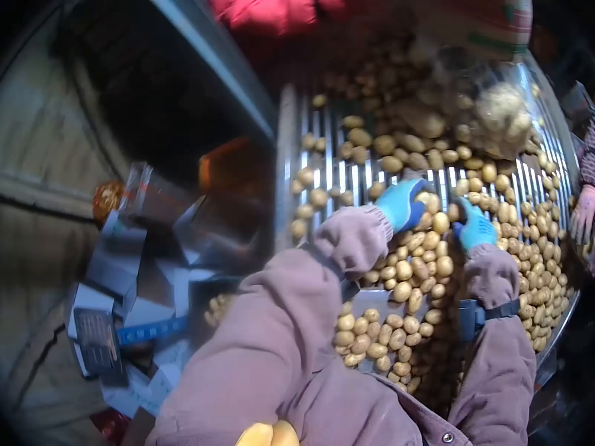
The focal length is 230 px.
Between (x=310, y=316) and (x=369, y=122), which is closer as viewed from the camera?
(x=310, y=316)

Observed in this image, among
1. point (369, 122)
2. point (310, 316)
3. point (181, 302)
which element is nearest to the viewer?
point (310, 316)

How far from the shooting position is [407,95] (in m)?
0.424

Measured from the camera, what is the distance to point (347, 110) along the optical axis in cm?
54.1

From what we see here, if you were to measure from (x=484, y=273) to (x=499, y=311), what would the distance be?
0.229ft

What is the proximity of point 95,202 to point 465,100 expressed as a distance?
181.4cm

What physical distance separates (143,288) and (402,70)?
58.72 inches

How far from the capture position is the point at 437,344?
0.399 m

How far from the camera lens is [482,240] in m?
0.321

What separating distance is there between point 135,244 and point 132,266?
0.129 meters

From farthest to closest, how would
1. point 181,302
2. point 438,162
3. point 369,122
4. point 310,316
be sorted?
point 181,302, point 369,122, point 438,162, point 310,316

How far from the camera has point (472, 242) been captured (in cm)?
32.8

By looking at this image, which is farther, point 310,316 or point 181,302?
point 181,302

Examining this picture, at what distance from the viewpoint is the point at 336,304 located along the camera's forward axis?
289mm

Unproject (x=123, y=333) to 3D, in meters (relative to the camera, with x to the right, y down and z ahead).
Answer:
(-0.640, 0.399, 0.584)

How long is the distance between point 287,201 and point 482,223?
0.419 meters

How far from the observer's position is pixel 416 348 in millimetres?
409

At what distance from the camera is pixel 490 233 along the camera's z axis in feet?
1.094

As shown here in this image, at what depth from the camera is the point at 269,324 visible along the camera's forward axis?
243mm

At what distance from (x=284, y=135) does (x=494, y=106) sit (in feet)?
1.577

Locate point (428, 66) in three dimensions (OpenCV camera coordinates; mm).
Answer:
(283, -342, 348)

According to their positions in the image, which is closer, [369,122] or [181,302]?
[369,122]

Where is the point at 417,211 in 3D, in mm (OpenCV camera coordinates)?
(200, -19, 345)
